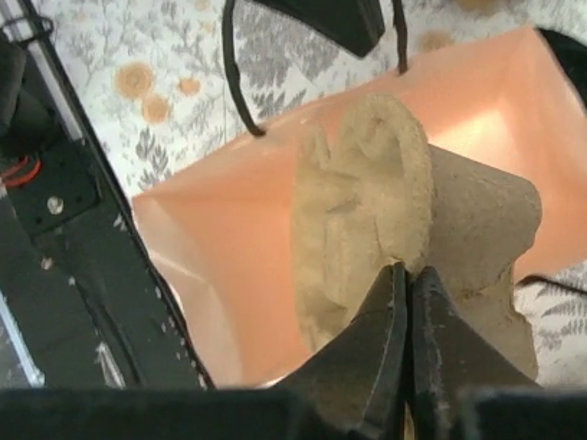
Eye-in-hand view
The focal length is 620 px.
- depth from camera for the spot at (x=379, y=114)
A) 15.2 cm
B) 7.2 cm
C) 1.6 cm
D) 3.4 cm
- A
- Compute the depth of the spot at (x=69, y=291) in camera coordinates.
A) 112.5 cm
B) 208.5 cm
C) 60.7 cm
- C
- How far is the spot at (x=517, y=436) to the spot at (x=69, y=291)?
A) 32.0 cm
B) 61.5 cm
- B
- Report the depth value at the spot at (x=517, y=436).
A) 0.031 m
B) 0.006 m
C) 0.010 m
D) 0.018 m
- A
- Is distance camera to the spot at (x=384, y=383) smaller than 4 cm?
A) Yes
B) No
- B
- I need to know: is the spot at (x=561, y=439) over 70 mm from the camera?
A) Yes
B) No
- B
